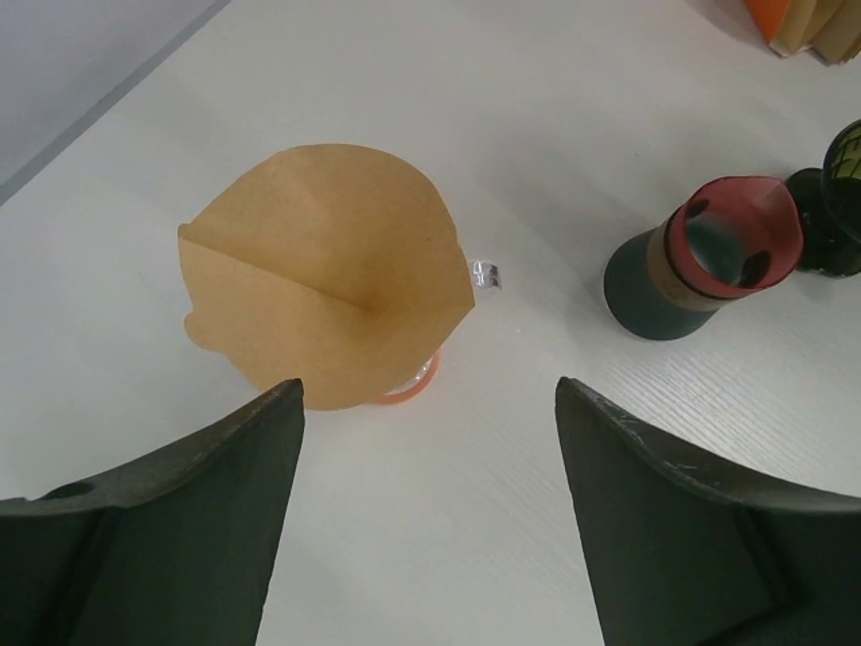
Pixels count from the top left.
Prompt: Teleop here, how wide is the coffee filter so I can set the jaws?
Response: 11 cm

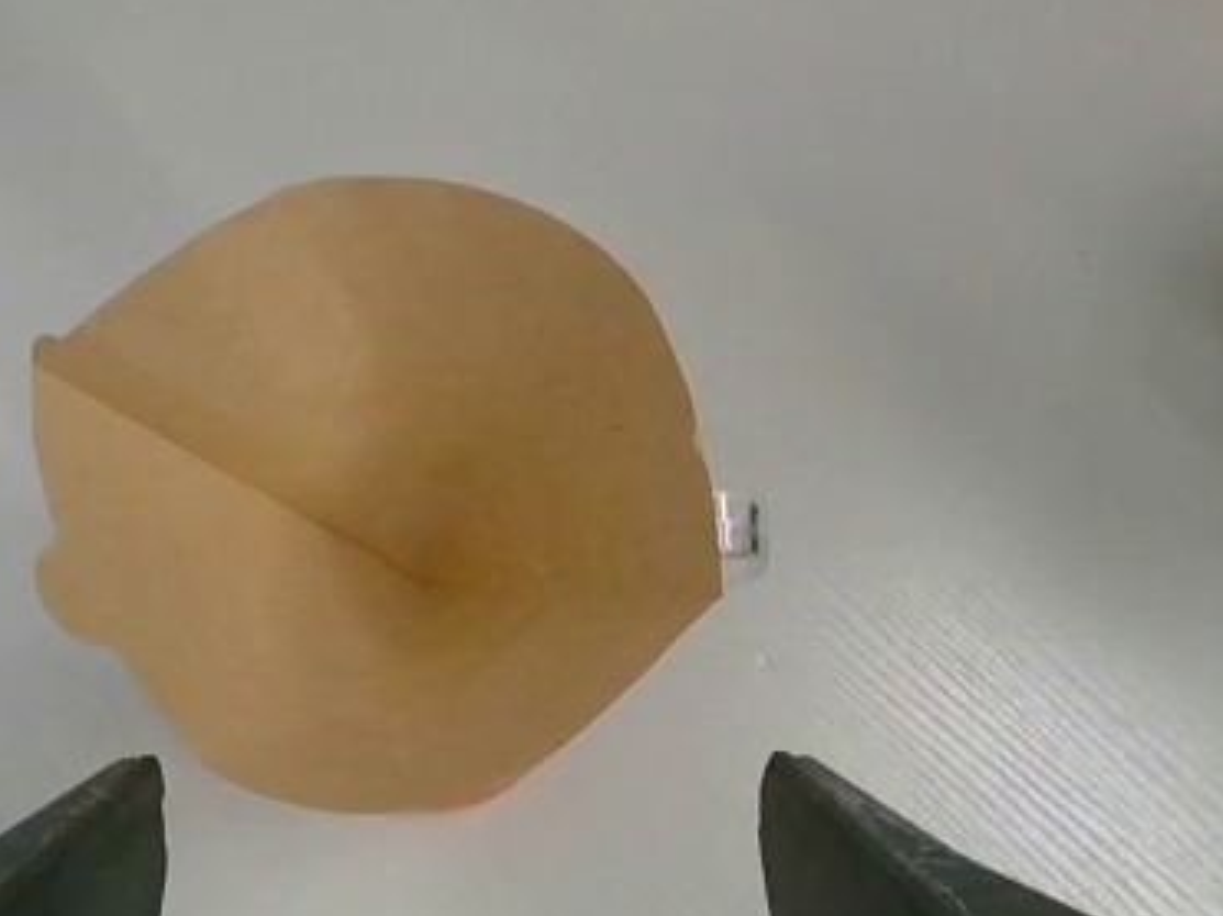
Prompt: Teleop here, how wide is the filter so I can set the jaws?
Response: 10 cm

